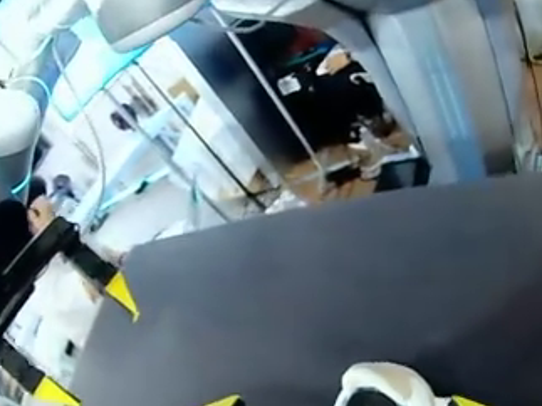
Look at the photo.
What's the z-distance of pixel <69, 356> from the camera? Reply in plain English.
Estimated at 1.26 m.
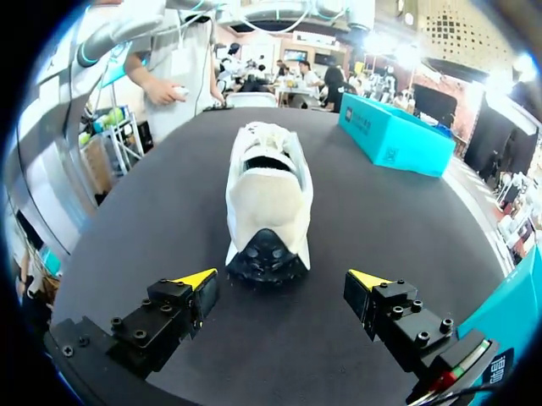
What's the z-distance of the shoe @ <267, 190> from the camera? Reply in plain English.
Estimated at 0.12 m.
